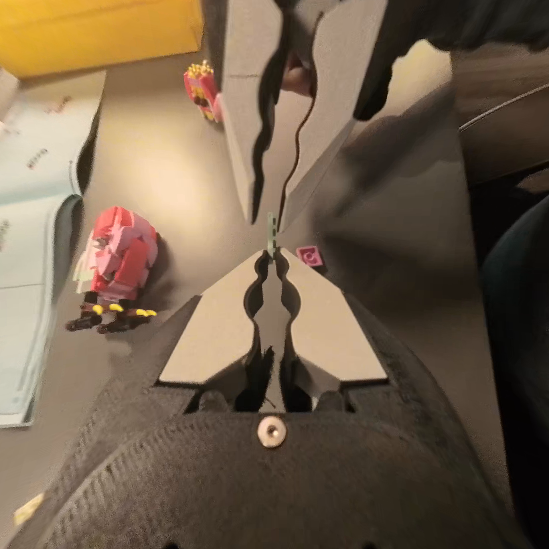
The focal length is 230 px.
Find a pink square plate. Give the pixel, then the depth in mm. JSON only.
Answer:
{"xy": [310, 256], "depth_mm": 173}

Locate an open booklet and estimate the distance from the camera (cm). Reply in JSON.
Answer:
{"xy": [23, 207], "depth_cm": 21.2}

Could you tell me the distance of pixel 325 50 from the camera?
99 mm

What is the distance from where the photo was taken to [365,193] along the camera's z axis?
0.620 feet

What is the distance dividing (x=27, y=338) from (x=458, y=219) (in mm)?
347

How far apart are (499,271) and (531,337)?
6.7 centimetres

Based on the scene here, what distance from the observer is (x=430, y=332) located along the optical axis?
151mm

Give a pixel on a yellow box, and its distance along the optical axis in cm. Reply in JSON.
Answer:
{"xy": [98, 29], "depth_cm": 25.6}

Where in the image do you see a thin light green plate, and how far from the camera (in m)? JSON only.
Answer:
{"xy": [271, 234], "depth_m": 0.142}

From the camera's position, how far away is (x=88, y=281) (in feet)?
0.518

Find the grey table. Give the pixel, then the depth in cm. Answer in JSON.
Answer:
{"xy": [178, 166], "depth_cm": 22.6}

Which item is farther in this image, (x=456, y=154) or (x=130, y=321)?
(x=456, y=154)

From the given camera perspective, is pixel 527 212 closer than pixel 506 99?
Yes

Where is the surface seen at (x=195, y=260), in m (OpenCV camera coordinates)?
(-0.065, -0.011, 0.190)

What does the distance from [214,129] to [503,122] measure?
32.7cm

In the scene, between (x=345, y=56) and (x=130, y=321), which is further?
(x=130, y=321)

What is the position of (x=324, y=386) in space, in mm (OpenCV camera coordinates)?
(14, 32, 67)

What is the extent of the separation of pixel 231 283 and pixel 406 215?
0.495ft

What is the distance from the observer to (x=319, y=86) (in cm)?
10.3

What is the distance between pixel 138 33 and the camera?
26.0cm

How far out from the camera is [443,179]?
183 millimetres

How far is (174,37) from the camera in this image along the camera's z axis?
26.3 centimetres
